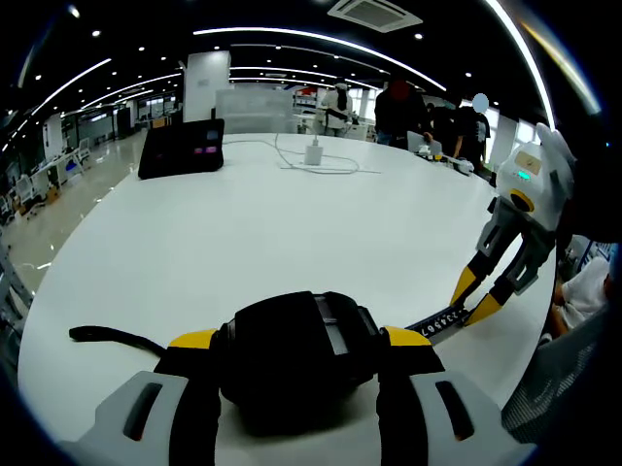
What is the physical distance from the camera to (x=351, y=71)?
184.32 inches

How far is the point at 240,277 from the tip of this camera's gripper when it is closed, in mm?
114

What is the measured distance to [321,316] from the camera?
3.05 inches

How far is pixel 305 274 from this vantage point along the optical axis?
21.9 centimetres

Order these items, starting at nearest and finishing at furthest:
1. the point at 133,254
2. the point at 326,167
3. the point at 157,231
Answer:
the point at 133,254 → the point at 157,231 → the point at 326,167

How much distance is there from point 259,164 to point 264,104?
2.484 ft

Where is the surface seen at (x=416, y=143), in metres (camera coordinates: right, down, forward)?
(0.794, -0.673, 1.225)

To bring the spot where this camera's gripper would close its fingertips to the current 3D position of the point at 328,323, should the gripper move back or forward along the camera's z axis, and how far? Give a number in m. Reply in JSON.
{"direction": "back", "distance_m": 0.040}

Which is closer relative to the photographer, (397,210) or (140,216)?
(140,216)

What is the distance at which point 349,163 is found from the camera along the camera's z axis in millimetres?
628

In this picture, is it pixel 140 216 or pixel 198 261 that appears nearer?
pixel 198 261

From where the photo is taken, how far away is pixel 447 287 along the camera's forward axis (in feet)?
0.71

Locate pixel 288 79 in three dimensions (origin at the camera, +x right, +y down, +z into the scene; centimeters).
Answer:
(-55.2, -478.7, 491.8)

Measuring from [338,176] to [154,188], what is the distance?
0.44m

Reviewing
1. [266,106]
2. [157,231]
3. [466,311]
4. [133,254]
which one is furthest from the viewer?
[266,106]

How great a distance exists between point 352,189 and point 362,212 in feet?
0.34

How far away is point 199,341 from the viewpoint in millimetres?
81

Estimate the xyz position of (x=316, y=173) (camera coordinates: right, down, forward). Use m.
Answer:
(0.025, -0.157, 0.497)

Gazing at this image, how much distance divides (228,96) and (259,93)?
180 mm

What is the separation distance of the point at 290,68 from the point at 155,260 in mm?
6720

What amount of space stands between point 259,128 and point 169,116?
206.52 inches

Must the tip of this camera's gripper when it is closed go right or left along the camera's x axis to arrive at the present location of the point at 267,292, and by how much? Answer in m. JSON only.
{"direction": "left", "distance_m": 0.041}

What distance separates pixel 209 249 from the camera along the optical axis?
230 mm

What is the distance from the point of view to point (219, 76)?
3.71m

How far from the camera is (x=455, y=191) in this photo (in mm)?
619

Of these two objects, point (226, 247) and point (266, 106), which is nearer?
point (226, 247)

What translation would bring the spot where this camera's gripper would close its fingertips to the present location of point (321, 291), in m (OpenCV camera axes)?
(0.011, -0.003, 0.086)
